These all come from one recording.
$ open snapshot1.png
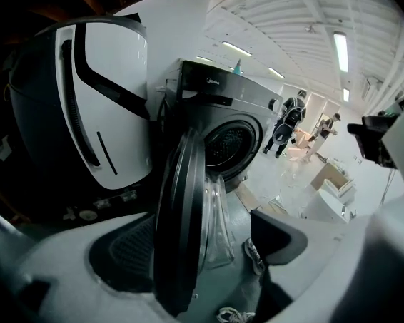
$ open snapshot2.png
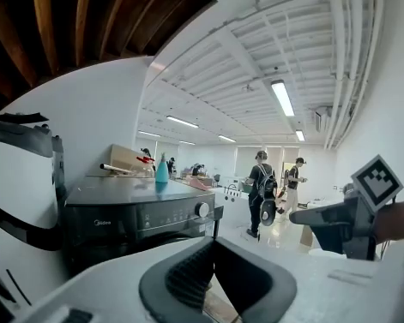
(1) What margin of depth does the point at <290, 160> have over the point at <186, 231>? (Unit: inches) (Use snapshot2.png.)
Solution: That's about 155 in.
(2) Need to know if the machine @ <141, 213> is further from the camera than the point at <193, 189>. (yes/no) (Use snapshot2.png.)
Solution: no
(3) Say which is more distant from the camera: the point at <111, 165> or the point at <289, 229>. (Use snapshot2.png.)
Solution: Probably the point at <289, 229>.
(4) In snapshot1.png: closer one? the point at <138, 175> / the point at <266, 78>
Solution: The point at <138, 175>.
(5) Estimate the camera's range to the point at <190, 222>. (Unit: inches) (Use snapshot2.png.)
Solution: That's 20 in.
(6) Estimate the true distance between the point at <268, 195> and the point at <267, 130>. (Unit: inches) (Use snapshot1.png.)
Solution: ~47 in
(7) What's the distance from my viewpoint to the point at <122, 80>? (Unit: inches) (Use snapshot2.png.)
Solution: The depth is 57 in.
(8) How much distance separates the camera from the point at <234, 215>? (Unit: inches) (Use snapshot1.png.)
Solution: Somewhere near 32 in.
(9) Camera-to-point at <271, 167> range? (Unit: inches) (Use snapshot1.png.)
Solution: Roughly 78 in from the viewpoint.
